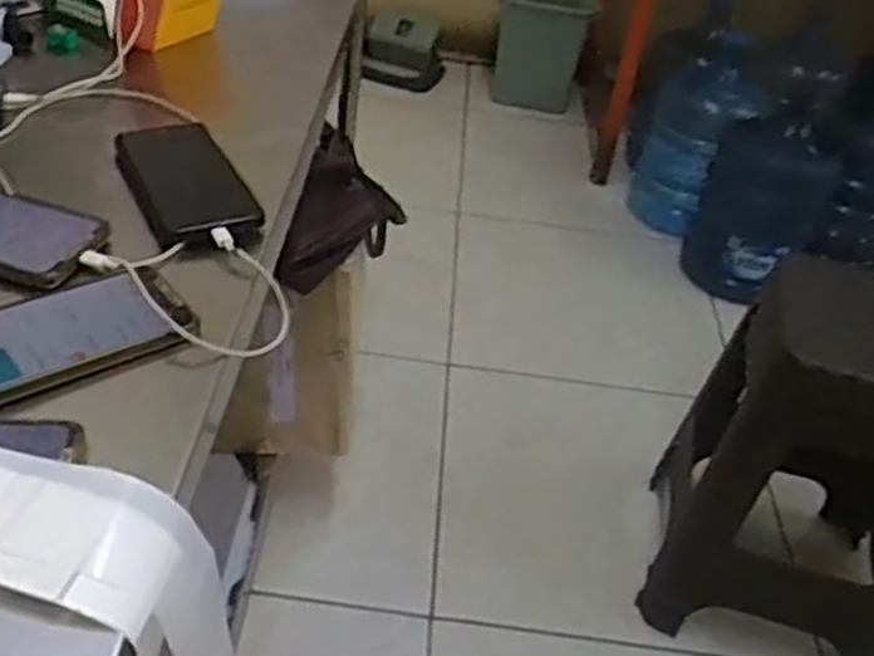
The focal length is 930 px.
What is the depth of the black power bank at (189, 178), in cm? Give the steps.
Edge pixels: (117, 134), (260, 238)
True size ≈ 14.2 cm
Size in the image = √((260 − 117)² + (238 − 134)²) = 177 px
Depth = focal length × true size ÷ size in the image = 930 × 14.2 ÷ 177 = 74.6 cm
